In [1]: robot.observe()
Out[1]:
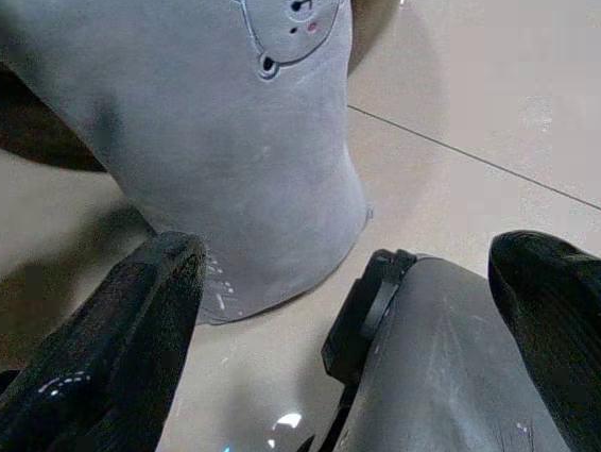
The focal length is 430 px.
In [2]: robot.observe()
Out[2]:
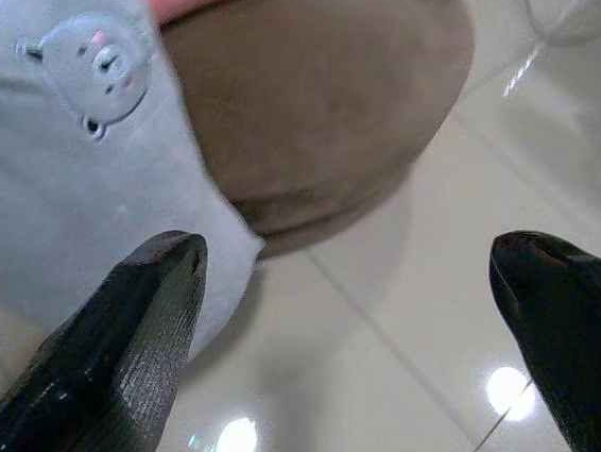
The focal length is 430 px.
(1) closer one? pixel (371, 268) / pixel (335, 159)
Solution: pixel (335, 159)
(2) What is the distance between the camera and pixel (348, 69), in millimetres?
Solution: 604 mm
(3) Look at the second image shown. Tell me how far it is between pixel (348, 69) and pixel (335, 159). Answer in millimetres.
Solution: 137 mm
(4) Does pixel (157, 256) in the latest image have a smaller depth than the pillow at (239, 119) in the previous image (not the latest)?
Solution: yes
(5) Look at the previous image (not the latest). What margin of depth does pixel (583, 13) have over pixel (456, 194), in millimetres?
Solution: 178 mm
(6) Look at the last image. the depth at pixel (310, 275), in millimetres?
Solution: 899 mm
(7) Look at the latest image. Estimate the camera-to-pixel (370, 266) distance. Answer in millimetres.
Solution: 914 mm
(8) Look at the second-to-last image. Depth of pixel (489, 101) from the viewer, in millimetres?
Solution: 673 mm
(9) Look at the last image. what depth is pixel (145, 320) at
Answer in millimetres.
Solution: 68 mm
